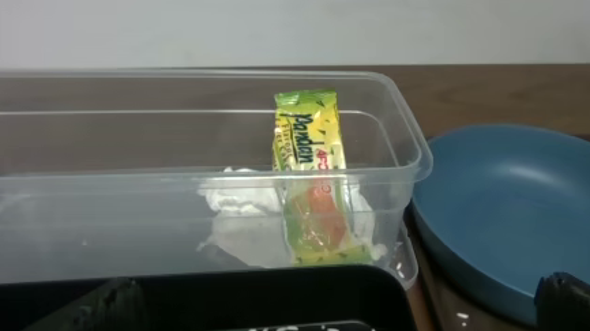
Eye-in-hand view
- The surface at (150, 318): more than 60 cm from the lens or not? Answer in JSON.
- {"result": false}
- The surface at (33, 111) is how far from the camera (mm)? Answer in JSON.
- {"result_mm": 344}
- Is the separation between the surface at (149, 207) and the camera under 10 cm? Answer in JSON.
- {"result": false}
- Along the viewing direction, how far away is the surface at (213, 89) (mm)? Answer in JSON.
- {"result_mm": 339}
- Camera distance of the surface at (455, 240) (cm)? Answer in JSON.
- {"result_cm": 32.6}
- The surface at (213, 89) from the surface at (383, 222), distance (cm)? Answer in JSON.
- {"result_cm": 16.4}
